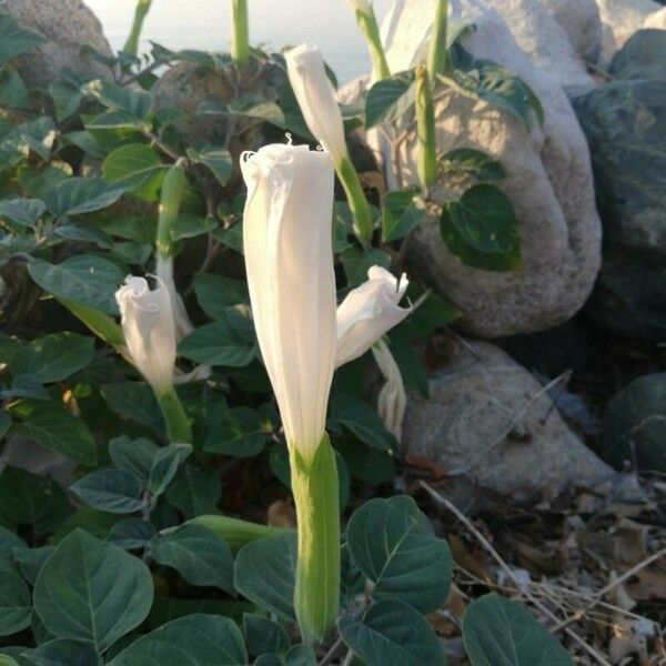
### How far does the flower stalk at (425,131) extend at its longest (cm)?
8.2 centimeters

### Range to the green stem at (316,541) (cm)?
53.5 centimeters

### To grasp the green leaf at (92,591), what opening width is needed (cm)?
4.6 centimeters

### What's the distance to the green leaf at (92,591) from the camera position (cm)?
57.6 centimeters

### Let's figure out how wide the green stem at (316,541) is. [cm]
1.5 centimeters

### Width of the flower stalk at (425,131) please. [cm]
1.1 centimeters

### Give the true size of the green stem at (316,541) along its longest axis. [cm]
7.6 centimeters

